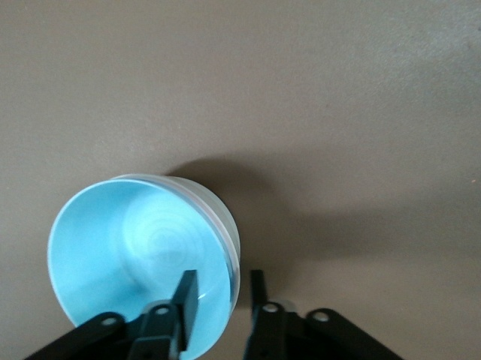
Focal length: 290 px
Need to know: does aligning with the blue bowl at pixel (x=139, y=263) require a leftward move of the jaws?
yes
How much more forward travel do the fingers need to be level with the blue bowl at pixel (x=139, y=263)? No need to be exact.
4 centimeters
